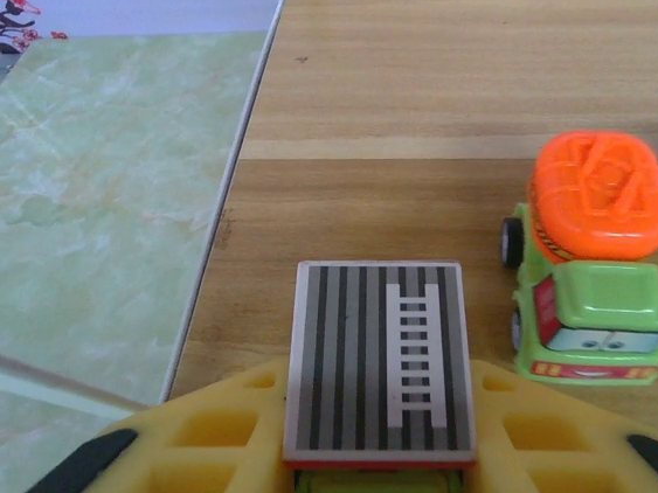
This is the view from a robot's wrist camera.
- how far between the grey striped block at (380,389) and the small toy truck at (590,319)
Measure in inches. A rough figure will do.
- ~2 inches
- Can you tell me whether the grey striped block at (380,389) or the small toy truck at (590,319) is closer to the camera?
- It's the grey striped block.
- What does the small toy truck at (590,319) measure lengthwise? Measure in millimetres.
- Roughly 55 millimetres at its longest.
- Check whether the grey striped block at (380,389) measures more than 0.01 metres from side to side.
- yes
